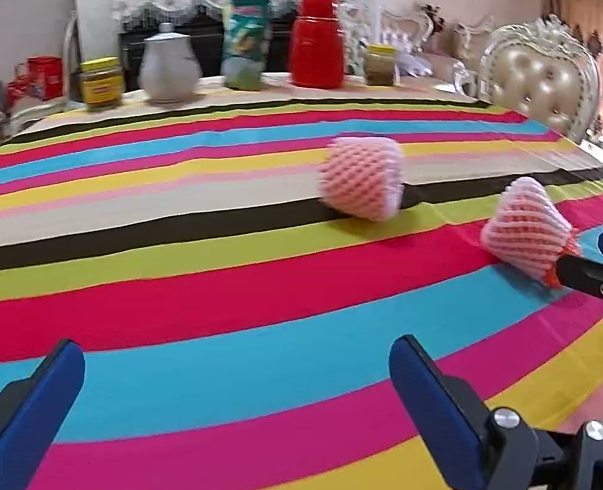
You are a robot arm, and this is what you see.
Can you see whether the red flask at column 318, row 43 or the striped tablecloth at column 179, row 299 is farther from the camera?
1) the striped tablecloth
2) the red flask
2) the red flask
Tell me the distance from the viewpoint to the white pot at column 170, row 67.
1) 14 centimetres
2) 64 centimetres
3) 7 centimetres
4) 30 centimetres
2) 64 centimetres
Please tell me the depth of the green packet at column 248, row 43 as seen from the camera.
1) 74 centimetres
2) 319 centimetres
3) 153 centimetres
1) 74 centimetres
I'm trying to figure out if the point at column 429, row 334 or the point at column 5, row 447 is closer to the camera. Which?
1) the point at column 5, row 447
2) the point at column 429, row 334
1) the point at column 5, row 447
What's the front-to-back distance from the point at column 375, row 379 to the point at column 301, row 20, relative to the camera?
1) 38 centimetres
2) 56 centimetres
2) 56 centimetres
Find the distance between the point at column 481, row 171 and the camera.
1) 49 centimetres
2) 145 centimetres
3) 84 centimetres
1) 49 centimetres
